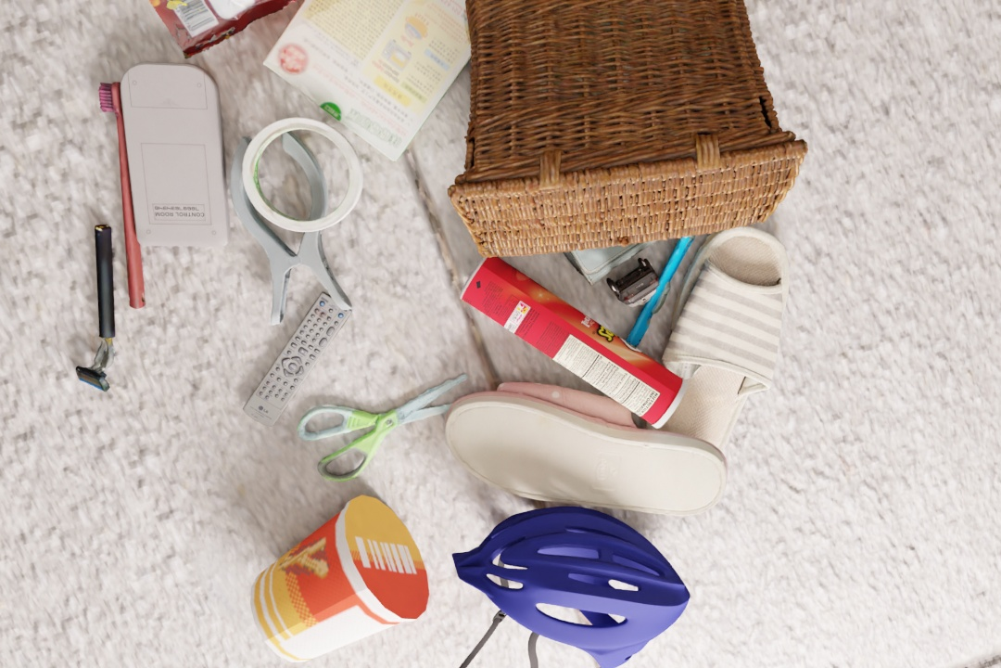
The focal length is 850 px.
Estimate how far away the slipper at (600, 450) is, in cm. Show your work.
Edge pixels: (446, 427), (720, 495)
True span parallel to the image plane ~ 27.1 cm
Span in the image = sqrt((720 - 446)**2 + (495 - 427)**2) = 282 px
Depth = focal length * true span / span in the image = 850 * 27.1 / 282 = 81.7 cm
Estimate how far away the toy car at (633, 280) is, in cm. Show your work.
Edge pixels: (615, 297), (656, 272)
True span parallel to the image plane ~ 4.3 cm
Span in the image = sqrt((656 - 615)**2 + (297 - 272)**2) = 48 px
Depth = focal length * true span / span in the image = 850 * 4.3 / 48 = 76.1 cm
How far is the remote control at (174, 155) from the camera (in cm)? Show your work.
Edge pixels: (167, 64), (183, 246)
True span parallel to the image plane ~ 15.4 cm
Span in the image = sqrt((183 - 167)**2 + (246 - 64)**2) = 183 px
Depth = focal length * true span / span in the image = 850 * 15.4 / 183 = 71.5 cm
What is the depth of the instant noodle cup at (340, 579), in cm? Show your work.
Edge pixels: (253, 612), (418, 548)
True span parallel to the image plane ~ 16.6 cm
Span in the image = sqrt((418 - 253)**2 + (612 - 548)**2) = 177 px
Depth = focal length * true span / span in the image = 850 * 16.6 / 177 = 79.7 cm
